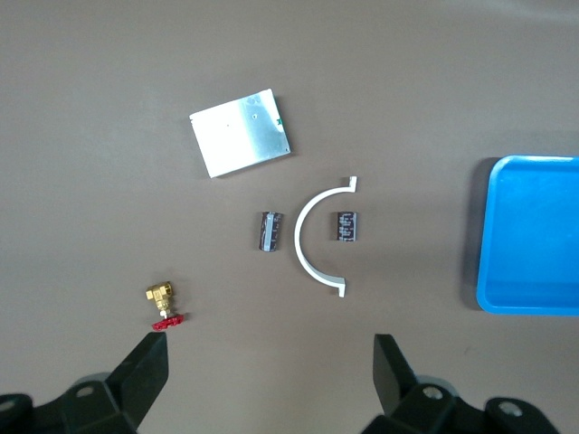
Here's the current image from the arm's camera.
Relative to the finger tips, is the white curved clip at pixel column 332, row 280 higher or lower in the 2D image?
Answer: higher
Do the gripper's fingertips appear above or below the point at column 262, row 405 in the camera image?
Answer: above
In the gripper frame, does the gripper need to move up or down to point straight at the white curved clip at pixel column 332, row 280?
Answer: down
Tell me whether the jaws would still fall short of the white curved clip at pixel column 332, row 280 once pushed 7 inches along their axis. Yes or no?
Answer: yes
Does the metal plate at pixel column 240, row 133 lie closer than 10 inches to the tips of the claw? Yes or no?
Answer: no
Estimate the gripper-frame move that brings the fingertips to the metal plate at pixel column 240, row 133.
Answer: 2.7 inches left, 6.4 inches up, 15.1 inches forward
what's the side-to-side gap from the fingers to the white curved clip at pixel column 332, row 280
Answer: 3.0 inches right
